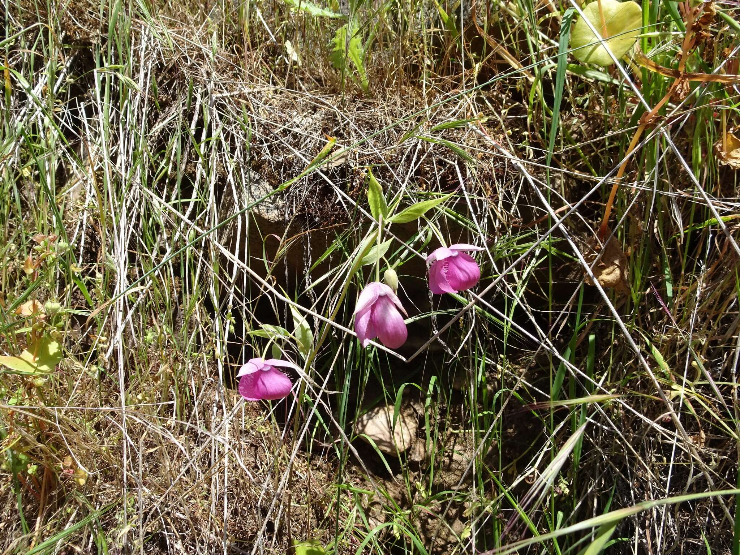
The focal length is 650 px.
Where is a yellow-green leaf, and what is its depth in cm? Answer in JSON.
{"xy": [417, 210], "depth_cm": 28.4}
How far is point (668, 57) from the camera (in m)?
0.324
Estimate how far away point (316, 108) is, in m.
0.384
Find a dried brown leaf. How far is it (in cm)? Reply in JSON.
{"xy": [610, 266], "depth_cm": 33.3}
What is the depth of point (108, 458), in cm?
33.4
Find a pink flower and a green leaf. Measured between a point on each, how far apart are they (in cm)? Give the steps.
Pink flower: pixel (379, 316), depth: about 26.7 cm
Green leaf: pixel (560, 78), depth: about 31.9 cm
Gap in the image plane: about 14.4 cm
Depth gap = 31.9 - 26.7 = 5.2 cm
Straight-line distance = sqrt(gap in the image plane^2 + depth gap^2) = sqrt(14.4^2 + 5.2^2) = 15.3 cm
